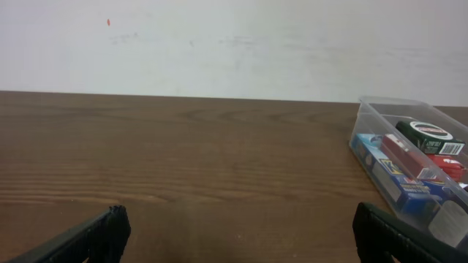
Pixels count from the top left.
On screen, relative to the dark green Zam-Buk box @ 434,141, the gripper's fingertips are lower.
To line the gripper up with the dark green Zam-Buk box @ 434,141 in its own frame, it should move 28 cm right and 9 cm down.
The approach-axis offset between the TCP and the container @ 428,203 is 16 cm.
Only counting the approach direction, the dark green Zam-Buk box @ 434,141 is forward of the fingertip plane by 22 cm.
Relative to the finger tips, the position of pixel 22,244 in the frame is lower.
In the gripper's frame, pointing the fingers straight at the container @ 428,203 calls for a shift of 25 cm right and 14 cm down.
